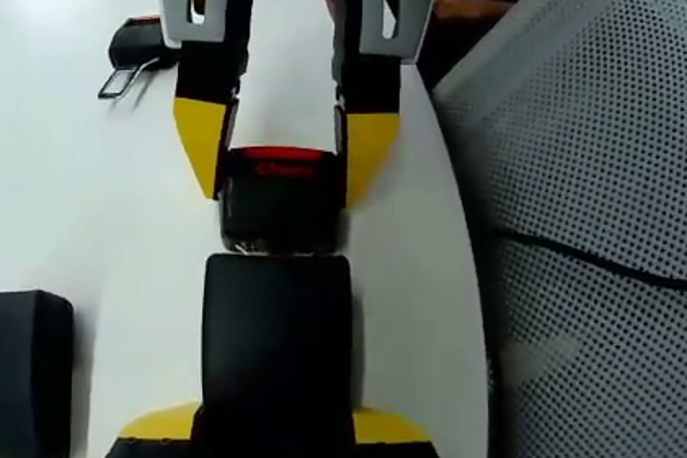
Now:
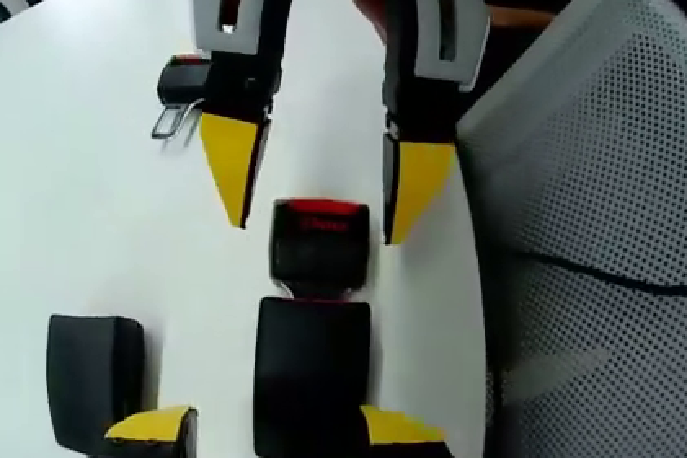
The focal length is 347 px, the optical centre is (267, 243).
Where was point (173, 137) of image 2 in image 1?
[122, 97]
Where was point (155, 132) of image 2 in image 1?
[103, 93]
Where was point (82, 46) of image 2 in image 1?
[40, 25]
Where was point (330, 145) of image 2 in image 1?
[294, 108]
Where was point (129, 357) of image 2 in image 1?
[54, 339]
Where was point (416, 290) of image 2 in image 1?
[398, 260]
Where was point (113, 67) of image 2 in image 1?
[68, 41]
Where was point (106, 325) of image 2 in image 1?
[27, 300]
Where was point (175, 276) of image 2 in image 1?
[114, 246]
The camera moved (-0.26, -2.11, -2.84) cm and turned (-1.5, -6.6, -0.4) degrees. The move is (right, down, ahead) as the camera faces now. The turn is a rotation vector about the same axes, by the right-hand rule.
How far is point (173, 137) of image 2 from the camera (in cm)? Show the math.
In image 1: (122, 97)
Lens distortion: too large to triangulate
Depth by eye ~ 22.8 cm
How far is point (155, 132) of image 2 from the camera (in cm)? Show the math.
In image 1: (103, 93)
Lens distortion: too large to triangulate
Depth by eye ~ 22.6 cm
